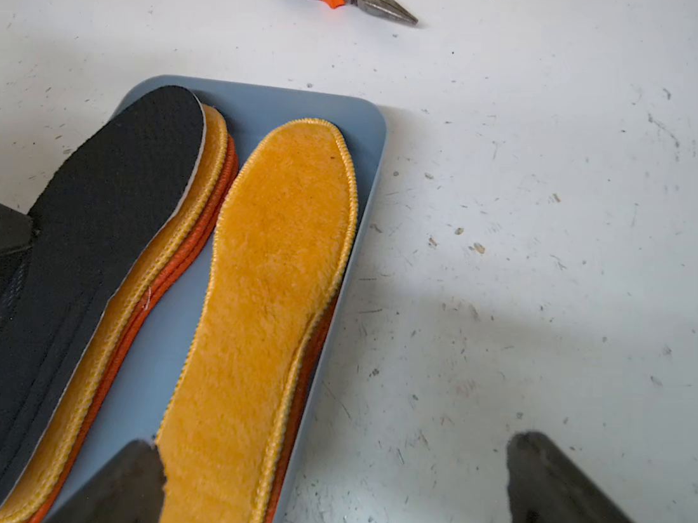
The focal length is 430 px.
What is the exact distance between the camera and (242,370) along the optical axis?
0.204 meters

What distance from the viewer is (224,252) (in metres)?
0.229

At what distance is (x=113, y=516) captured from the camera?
8.3 centimetres

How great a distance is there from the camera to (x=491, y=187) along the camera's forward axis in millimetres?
267

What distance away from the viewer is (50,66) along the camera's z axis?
37.0 centimetres

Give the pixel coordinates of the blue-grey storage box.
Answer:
[302,106]

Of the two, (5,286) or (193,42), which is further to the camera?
(193,42)

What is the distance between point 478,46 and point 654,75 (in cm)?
11.6

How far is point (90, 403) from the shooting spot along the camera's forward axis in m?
0.219

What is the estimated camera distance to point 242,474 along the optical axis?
18.9 cm

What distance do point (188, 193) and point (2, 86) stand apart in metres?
0.277

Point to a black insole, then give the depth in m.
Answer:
[50,324], 0.219 m

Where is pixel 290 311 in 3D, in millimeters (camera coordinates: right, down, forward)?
(-29, 22, 213)

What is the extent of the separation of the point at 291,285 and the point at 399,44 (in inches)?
8.55

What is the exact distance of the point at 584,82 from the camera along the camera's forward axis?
0.294 metres

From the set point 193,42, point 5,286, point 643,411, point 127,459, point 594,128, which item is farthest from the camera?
point 193,42

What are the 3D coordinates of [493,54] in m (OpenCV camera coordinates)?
(0.108, -0.146, 0.314)

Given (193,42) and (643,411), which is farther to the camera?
(193,42)

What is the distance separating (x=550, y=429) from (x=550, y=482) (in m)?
0.139

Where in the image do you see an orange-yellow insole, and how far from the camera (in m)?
[169,245], 0.239 m
